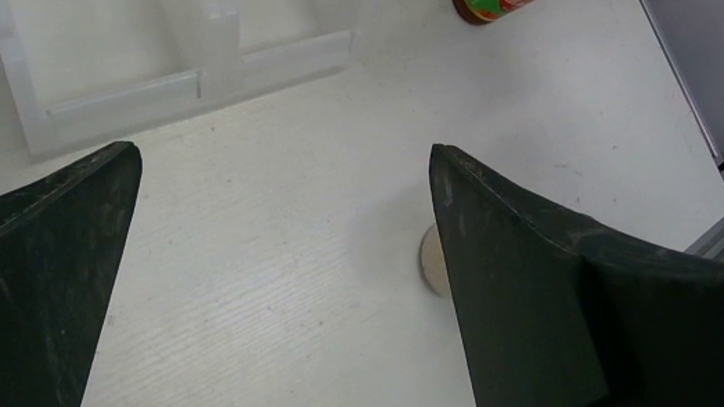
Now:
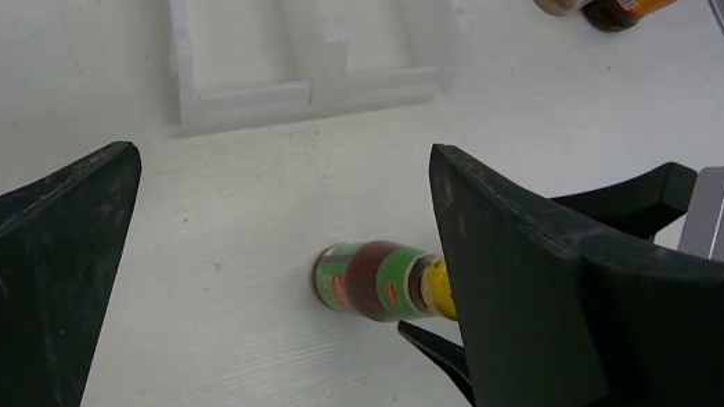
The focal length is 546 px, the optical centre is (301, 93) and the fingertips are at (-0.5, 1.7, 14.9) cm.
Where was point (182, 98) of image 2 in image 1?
[22, 119]
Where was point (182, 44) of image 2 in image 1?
[8, 49]
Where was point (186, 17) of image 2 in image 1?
[9, 8]
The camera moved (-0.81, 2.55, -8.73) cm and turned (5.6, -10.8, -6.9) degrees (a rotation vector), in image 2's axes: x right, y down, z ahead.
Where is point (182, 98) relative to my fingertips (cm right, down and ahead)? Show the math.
Same point in image 1: (22, 119)
Lens distortion: small
With the camera's turn undone = (22, 119) rotated by (-5.6, 10.8, 6.9) degrees = (136, 143)
Shift in x = 136 - 182 = -46 px
Pixels from centre = 136 - 301 = -165 px
Depth = (focal length * move right - pixels from centre * move ahead) / shift = (546 * (-0.81) - (-165) * (-8.73)) / (-46) = (-442.26 - 1440.45) / (-46) = -1882.71 / (-46) = 40.9 cm
Right of the camera = (x - centre x) * depth / focal length = (182 - 301) * 40.9 / 546 = -8.9 cm
Down from the camera = (y - centre y) * depth / focal length = (98 - 93) * 40.9 / 546 = 0.4 cm
From the fingertips = (right, down, depth) - fingertips = (-8.9, 0.4, 40.9) - (-0.5, 1.7, 14.9) = (-8.4, -1.3, 26.0) cm
Would the fingertips close on that exact spot? no
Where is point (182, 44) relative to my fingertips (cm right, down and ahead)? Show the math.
Same point in image 1: (8, 49)
Lens distortion: small
With the camera's turn undone = (8, 49) rotated by (-5.6, 10.8, 6.9) degrees = (134, 78)
Shift in x = 134 - 182 = -48 px
Pixels from centre = 134 - 301 = -167 px
Depth = (focal length * move right - pixels from centre * move ahead) / shift = (546 * (-0.81) - (-167) * (-8.73)) / (-48) = (-442.26 - 1457.91) / (-48) = -1900.17 / (-48) = 39.6 cm
Right of the camera = (x - centre x) * depth / focal length = (182 - 301) * 39.6 / 546 = -8.6 cm
Down from the camera = (y - centre y) * depth / focal length = (44 - 93) * 39.6 / 546 = -3.6 cm
From the fingertips = (right, down, depth) - fingertips = (-8.6, -3.6, 39.6) - (-0.5, 1.7, 14.9) = (-8.1, -5.3, 24.7) cm
Would the fingertips close on that exact spot? no
